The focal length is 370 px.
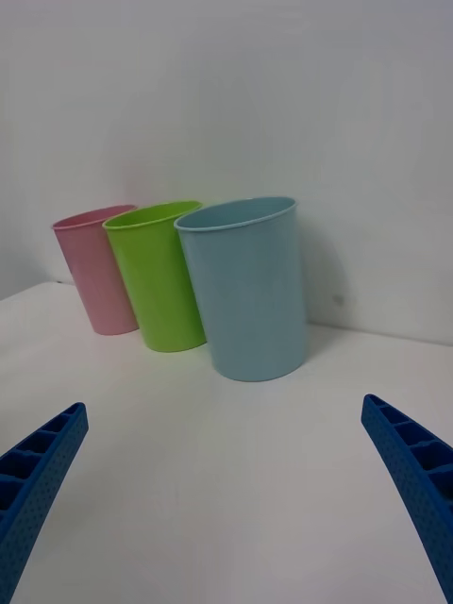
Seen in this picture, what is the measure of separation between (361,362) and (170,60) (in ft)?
1.782

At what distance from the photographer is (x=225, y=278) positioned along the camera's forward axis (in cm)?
45.0

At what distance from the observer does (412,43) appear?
1.302 ft

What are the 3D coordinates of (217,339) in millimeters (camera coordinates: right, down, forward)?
(-7, 47, 510)

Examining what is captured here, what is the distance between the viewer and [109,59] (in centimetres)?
64.5

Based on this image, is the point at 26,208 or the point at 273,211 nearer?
the point at 273,211

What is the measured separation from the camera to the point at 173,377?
0.561 meters

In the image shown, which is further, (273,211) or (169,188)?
(169,188)

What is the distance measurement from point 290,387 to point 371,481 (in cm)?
16.5

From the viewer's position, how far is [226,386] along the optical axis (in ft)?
1.703

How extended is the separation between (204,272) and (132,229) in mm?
147

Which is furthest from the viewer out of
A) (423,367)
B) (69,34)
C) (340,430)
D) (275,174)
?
(69,34)

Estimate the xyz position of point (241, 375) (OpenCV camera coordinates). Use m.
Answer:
(0.026, 0.097, 0.517)

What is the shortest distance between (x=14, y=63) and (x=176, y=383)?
30.86 inches

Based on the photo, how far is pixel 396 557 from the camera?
28.2cm

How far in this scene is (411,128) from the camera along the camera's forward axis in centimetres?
43.1

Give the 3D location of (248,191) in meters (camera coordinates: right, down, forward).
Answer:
(0.042, -0.184, 0.599)

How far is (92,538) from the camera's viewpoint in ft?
1.125

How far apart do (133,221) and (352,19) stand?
0.433 meters

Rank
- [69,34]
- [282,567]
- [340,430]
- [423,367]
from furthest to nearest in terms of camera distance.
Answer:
[69,34] → [423,367] → [340,430] → [282,567]

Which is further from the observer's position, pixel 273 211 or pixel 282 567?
pixel 273 211

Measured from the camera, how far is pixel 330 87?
462 mm

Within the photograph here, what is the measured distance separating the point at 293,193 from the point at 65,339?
530mm
